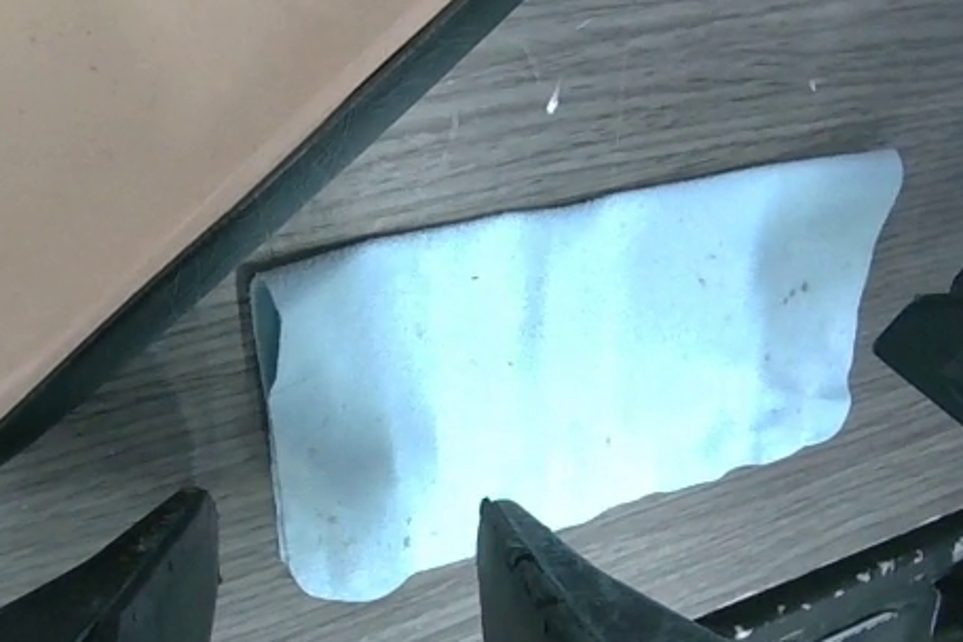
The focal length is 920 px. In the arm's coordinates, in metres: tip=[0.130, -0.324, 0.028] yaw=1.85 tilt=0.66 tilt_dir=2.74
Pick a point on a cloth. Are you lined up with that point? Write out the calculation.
Cloth: pixel (560, 360)
Going straight down, the gripper lands at: (308, 487)
Gap right in the image ≈ 0.053 m
Gap up in the image ≈ 0.017 m
Image right, in the arm's axes = (cos(yaw), sin(yaw)) = (cos(1.85), sin(1.85)) = (-0.276, 0.961)
Image up, in the arm's axes = (-sin(yaw), cos(yaw)) = (-0.961, -0.276)
Move = gap right · image right + gap up · image up = 0.053 · (-0.276, 0.961) + 0.017 · (-0.961, -0.276) = (-0.031, 0.046) m
Goal = tip + move = (0.130, -0.324) + (-0.031, 0.046) = (0.099, -0.278) m
Length of the move = √((-0.031)² + 0.046²) = 0.055 m
Lined up (within 0.02 m)? 0.055 ≥ 0.02, so no
